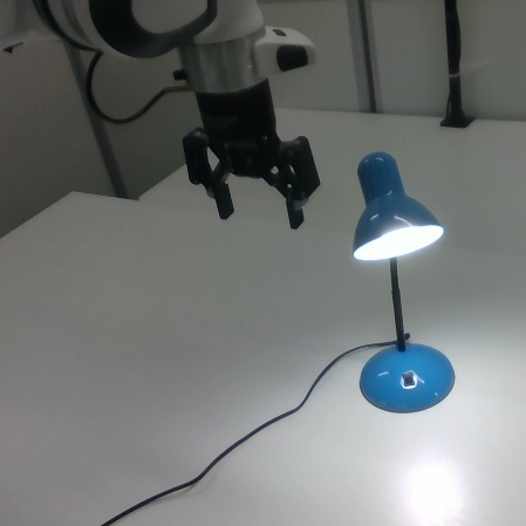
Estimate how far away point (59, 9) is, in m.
0.60
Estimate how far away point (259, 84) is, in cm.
72.1
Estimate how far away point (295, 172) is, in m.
0.74
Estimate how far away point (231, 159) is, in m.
0.75
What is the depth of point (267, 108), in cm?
72.0
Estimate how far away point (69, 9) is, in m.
0.59
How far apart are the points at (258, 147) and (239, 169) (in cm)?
4.1
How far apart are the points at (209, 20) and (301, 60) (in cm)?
11.0
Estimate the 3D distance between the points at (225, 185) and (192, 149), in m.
0.06
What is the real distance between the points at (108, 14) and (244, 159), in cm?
21.7
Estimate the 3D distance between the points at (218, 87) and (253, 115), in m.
0.05
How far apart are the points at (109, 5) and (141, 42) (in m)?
0.04
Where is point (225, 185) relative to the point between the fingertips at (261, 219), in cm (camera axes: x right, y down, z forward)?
-4.2, -3.9, 0.1
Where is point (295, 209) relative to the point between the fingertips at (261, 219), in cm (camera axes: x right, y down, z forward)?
4.2, -0.9, -3.9
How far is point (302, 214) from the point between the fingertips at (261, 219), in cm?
5.9
